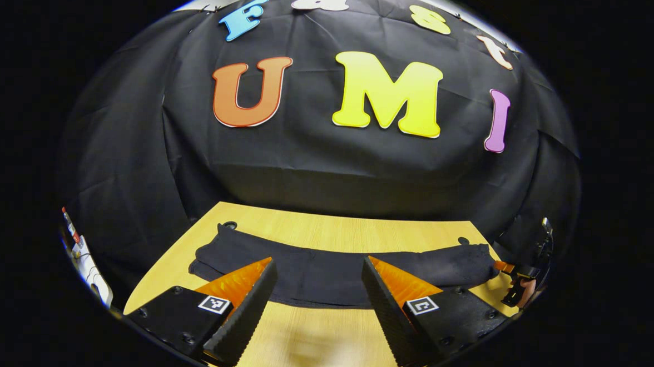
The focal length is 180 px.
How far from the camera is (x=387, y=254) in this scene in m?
0.433

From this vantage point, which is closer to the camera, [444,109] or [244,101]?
[444,109]

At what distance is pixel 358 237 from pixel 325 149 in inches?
12.76

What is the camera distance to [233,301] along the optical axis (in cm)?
6.9

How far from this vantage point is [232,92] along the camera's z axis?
1.592 feet

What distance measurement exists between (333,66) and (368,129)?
10.01 inches

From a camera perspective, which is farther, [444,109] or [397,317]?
[444,109]

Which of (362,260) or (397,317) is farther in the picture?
(362,260)

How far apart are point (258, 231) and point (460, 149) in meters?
0.724

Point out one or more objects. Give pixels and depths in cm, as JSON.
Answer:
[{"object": "light wooden table", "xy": [325, 226], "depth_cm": 56.6}]

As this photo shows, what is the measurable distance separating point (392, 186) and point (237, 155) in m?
0.538

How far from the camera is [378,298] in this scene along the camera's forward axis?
0.301 feet

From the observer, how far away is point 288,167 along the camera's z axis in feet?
1.850

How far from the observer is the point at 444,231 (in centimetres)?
53.4

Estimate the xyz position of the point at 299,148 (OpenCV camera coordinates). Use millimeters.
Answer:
(-85, -125, 541)

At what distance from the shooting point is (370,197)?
574mm

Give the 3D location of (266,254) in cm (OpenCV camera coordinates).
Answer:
(-15.5, 20.4, 40.0)

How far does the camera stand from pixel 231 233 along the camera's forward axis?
451 millimetres
